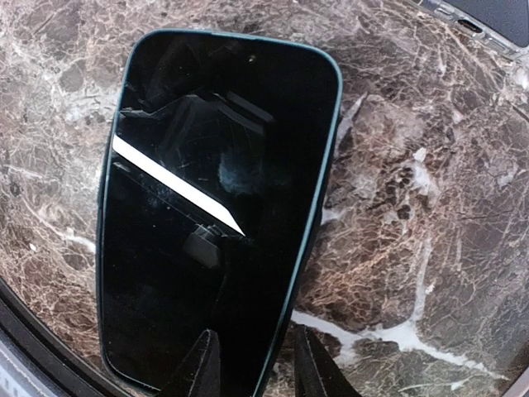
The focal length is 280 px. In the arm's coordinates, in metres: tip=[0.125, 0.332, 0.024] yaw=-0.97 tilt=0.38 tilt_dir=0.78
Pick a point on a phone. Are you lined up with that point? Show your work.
Phone: at (221, 142)
Going straight down, the gripper lands at: (257, 343)
Gap right in the picture ~ -0.010 m
Gap up in the picture ~ 0.070 m
Picture right, in the arm's axes = (cos(yaw), sin(yaw)) = (cos(-0.97), sin(-0.97)) = (0.565, -0.825)
Picture up, in the arm's axes = (-sin(yaw), cos(yaw)) = (0.825, 0.565)
Move = gap right * picture right + gap up * picture up = -0.010 * (0.565, -0.825) + 0.070 * (0.825, 0.565) = (0.052, 0.048) m
New position = tip + move = (0.125, 0.332) + (0.052, 0.048) = (0.177, 0.380) m
Distance to move = sqrt(0.052**2 + 0.048**2) = 0.071 m
Lined up (within 0.02 m)? 0.071 >= 0.02, so no
